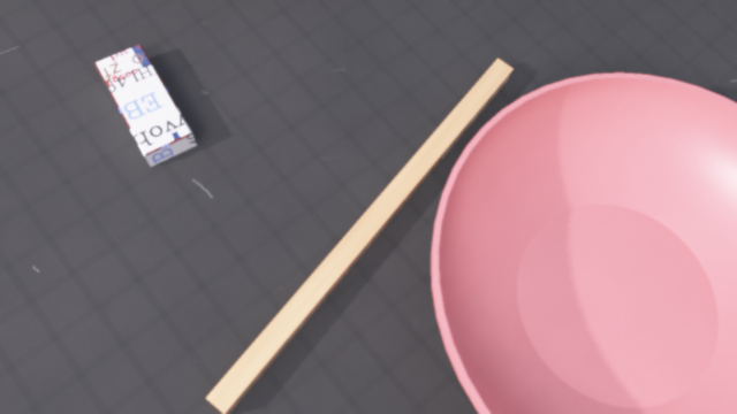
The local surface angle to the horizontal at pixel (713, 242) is 25°.
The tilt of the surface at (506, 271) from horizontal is 25°.
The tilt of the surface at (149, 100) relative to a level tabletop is 0°.
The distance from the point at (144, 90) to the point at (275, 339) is 13 cm.
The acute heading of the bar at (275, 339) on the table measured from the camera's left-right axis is 52°.
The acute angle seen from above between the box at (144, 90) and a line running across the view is 58°.
